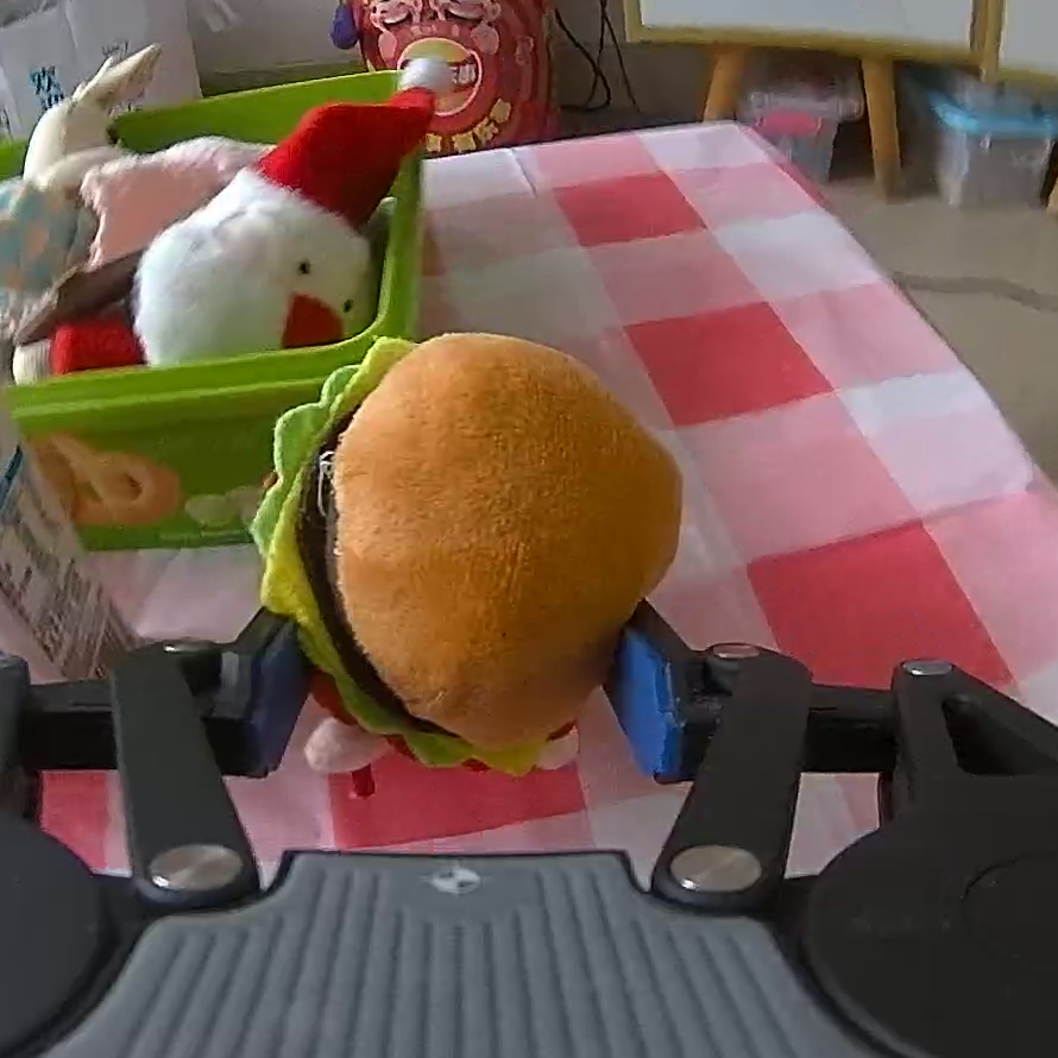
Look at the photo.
**The arm sets a ruler down so it separates the Santa-hatted plush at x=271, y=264 from the plush hamburger. Which side of the ruler is the Santa-hatted plush on in the image, right or left?**
left

**Suppose a robot must pull the red hat, not push it, so it lines up with the image centre. Which side of the red hat should the gripper hold, left or right?**
right

**Scanning the photo from its left edge to its right, does the centre come after or before the red hat?**
after

**If this photo were turned upside down, would the plush hamburger show up to the left or right of the Santa-hatted plush?**
left

**A robot ignoring depth compares the image sizes of the Santa-hatted plush and the plush hamburger. Would it overestimate or underestimate the true size of the plush hamburger relative to the Santa-hatted plush?**
overestimate

**If y counts upward from the bottom of the image, does min(y of the plush hamburger, y of the Santa-hatted plush) equal the y of the plush hamburger?**
yes

